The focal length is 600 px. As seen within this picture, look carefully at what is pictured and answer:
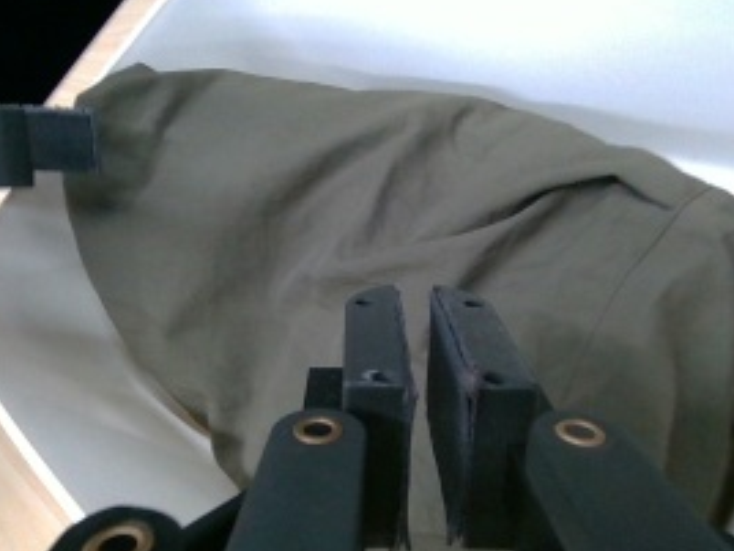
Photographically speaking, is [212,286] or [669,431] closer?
[669,431]

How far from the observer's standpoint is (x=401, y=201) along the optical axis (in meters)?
0.200

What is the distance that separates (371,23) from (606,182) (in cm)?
13.8

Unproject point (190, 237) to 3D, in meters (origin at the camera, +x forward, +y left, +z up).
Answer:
(0.221, 0.066, 0.014)

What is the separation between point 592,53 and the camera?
0.200 metres

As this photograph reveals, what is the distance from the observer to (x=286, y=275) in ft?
0.730

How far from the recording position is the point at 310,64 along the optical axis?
27.6cm

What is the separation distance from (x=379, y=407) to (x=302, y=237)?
0.149m

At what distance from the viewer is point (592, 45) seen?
0.197 m

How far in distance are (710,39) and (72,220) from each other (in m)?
0.236

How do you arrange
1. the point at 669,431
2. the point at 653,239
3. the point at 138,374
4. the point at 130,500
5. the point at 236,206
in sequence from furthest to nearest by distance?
the point at 138,374, the point at 236,206, the point at 130,500, the point at 653,239, the point at 669,431

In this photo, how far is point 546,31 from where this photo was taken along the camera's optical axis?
206 mm

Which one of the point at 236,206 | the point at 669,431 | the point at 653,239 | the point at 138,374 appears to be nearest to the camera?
the point at 669,431

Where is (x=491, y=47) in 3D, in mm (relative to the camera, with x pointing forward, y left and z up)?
(230, -47, 87)

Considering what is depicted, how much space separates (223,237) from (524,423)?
167 mm

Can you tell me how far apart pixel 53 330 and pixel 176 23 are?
5.86 inches

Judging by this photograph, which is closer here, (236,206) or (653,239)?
(653,239)

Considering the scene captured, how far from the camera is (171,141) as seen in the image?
23.7 cm

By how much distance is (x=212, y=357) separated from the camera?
22.9 centimetres

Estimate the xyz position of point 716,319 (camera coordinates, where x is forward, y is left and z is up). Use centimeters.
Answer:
(13.1, -7.6, -1.0)

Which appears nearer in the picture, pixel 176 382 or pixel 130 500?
pixel 130 500

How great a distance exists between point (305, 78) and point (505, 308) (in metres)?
0.171

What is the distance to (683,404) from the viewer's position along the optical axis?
0.124 metres
